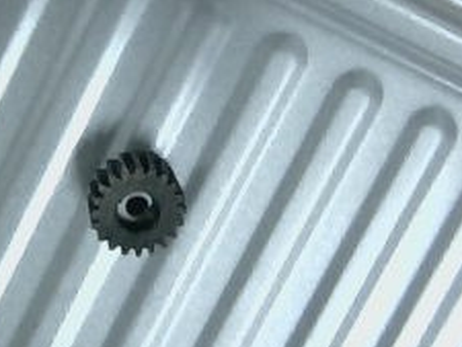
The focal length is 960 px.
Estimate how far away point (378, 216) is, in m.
0.224
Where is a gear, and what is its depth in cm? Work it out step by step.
Location: (136, 198)
Endpoints: (112, 158), (155, 245)
Size in pixels = sqrt((155 - 112)^2 + (245 - 158)^2) = 97 px
Real size ≈ 2.1 cm
Depth = focal length * real size / size in pixels = 960 * 2.1 / 97 = 20.8 cm
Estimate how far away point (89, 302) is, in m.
0.223
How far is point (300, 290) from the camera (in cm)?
22.6
